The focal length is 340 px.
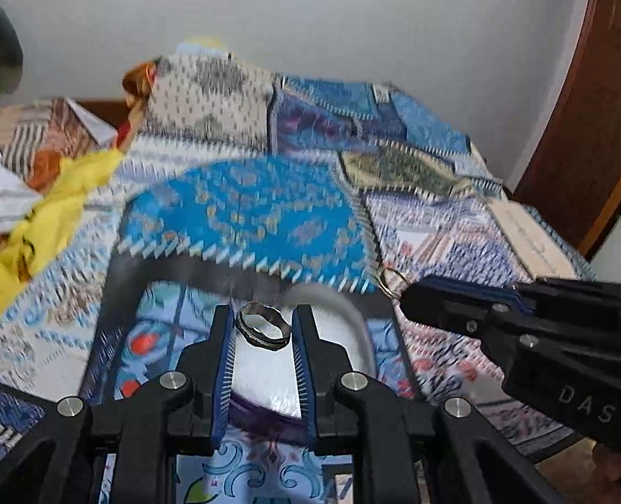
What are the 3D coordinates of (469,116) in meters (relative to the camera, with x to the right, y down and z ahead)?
(0.944, -0.756, 1.712)

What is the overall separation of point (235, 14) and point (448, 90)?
3.743ft

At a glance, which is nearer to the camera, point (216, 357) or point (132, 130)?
point (216, 357)

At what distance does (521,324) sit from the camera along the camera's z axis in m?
0.099

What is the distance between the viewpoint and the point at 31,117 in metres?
0.623

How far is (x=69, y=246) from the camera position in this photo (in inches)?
8.51

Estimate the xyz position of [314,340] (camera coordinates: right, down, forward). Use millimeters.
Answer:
(2, 28, 104)

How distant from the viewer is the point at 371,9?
120.6 centimetres

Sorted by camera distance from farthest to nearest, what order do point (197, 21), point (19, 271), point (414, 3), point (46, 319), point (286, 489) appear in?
point (414, 3)
point (197, 21)
point (19, 271)
point (46, 319)
point (286, 489)

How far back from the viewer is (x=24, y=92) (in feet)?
3.324

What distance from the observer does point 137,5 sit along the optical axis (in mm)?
961

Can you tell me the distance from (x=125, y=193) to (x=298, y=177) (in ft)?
0.737

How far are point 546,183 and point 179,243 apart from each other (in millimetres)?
2271

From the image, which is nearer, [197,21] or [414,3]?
[197,21]

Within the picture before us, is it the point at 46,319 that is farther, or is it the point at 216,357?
the point at 46,319

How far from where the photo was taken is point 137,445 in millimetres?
55

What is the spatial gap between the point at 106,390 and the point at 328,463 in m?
0.135

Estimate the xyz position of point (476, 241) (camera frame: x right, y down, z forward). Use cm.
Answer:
(16.8, -0.9, 31.6)

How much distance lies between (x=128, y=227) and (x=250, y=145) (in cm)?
32.7

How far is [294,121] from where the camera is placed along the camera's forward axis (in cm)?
62.6

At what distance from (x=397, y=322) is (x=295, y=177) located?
0.227 meters

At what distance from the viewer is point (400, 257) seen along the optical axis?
12.76 inches

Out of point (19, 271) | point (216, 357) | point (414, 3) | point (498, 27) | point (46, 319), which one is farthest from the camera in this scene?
point (498, 27)
